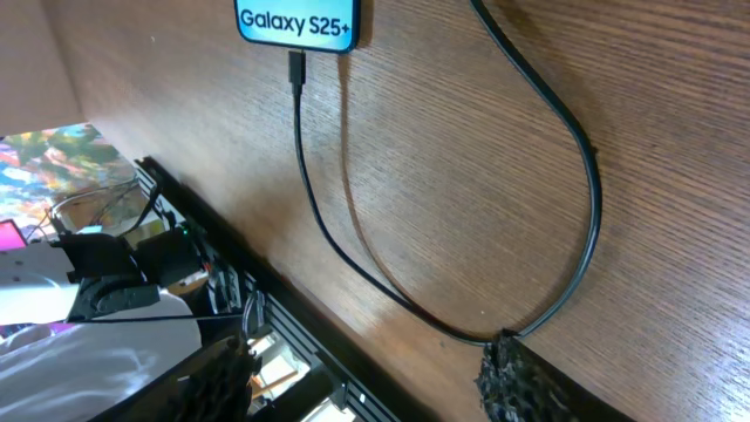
How far does the phone @ x=295, y=24 sit from the gripper fingertips?
A: 0.203 m
B: 0.356 m
=> A: 0.203 m
